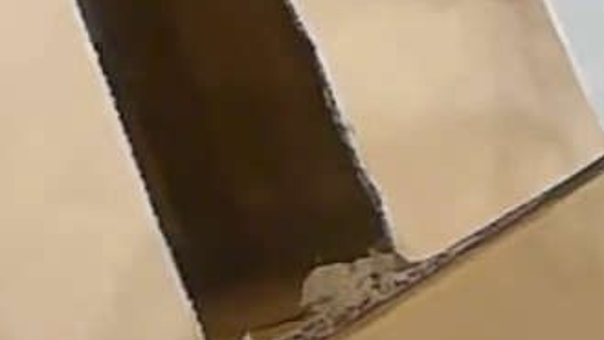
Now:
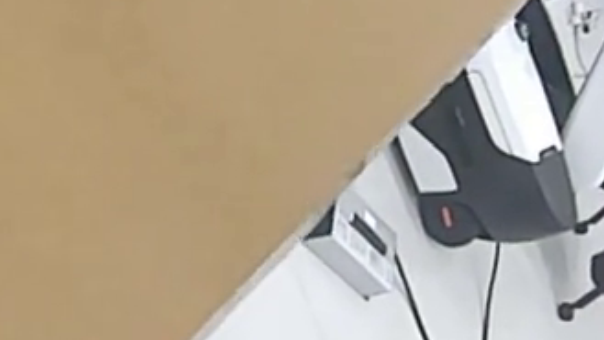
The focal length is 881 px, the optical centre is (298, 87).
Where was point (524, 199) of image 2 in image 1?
out of view
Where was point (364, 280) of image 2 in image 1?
out of view
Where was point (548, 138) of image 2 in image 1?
out of view
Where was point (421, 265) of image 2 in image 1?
out of view
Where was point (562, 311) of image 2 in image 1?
out of view
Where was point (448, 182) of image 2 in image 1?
out of view
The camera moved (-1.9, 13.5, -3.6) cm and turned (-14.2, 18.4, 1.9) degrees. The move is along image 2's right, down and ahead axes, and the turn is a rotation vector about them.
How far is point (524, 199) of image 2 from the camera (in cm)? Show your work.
Match in image 1: out of view, so can't triangulate
Depth by eye ≈ 195.1 cm
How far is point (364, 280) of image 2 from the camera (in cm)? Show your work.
Match in image 1: out of view, so can't triangulate
Depth by eye ≈ 170.8 cm
